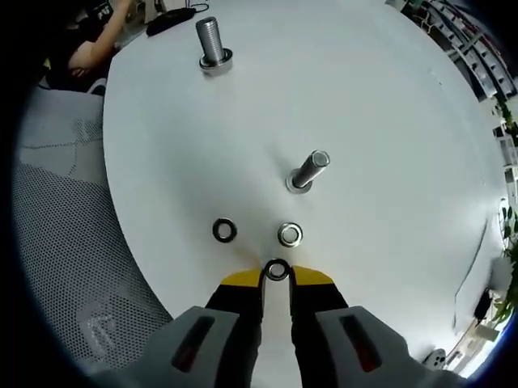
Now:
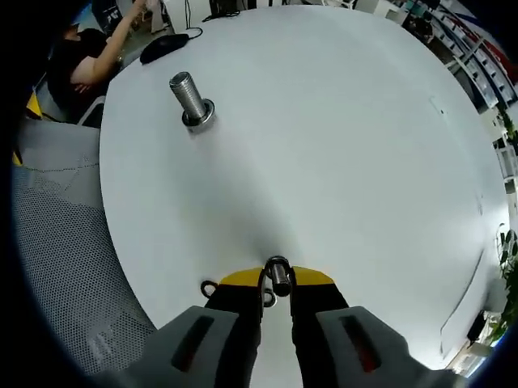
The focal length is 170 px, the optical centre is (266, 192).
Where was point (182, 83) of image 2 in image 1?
[207, 24]
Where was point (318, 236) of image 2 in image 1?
[342, 162]
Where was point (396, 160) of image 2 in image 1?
[400, 107]
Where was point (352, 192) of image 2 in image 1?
[366, 126]
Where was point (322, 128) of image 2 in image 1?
[331, 75]
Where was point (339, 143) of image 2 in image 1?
[347, 86]
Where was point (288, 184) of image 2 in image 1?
[307, 114]
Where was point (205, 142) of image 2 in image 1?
[222, 85]
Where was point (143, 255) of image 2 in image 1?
[150, 203]
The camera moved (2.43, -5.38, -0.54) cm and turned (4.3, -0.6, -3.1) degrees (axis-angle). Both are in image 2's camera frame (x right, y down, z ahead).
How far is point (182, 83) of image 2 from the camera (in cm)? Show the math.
Same point in image 1: (207, 24)
Lens distortion: too large to triangulate
Depth ≈ 9.9 cm
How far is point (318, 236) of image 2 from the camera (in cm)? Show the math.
Same point in image 1: (342, 162)
Lens distortion: too large to triangulate
Depth ≈ 14.9 cm
